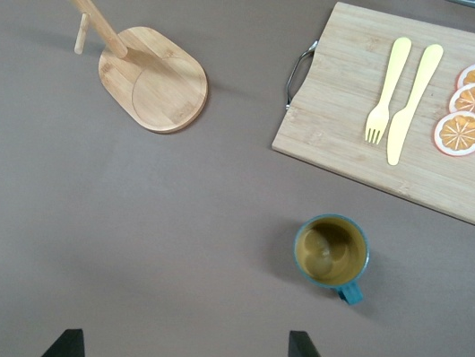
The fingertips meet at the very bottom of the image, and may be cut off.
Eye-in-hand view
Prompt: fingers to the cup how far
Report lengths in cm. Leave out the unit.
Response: 34.3

